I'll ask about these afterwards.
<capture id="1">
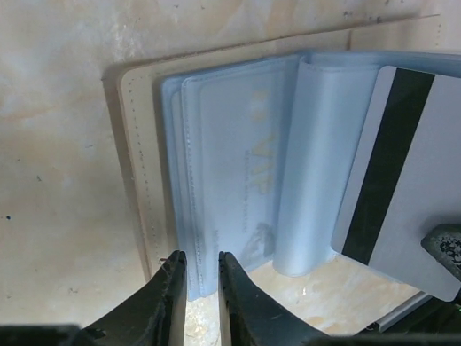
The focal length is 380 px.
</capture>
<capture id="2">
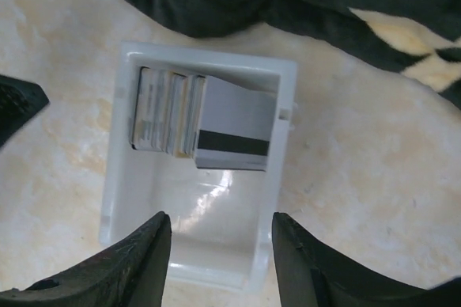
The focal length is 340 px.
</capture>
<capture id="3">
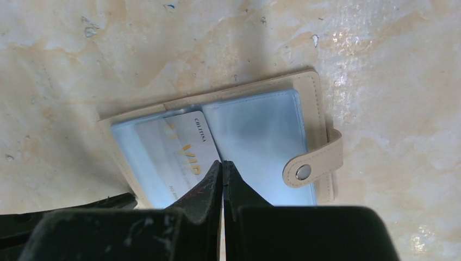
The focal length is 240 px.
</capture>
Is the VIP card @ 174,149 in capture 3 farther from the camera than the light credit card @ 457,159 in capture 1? yes
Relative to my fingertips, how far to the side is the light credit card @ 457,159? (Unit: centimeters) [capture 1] 9.2 to the right
